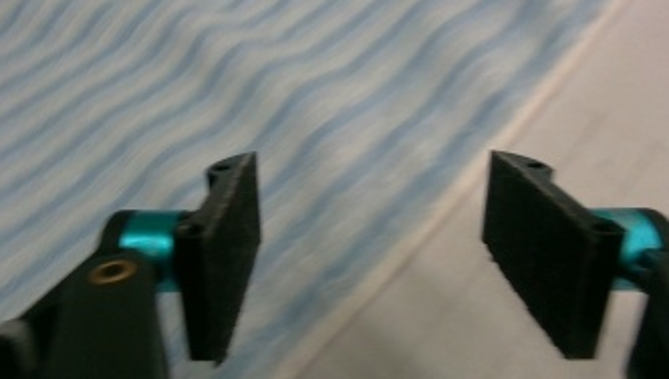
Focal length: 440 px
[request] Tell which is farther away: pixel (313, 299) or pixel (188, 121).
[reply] pixel (188, 121)
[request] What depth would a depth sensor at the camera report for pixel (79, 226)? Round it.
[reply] 0.15 meters
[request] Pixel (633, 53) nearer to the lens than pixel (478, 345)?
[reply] no
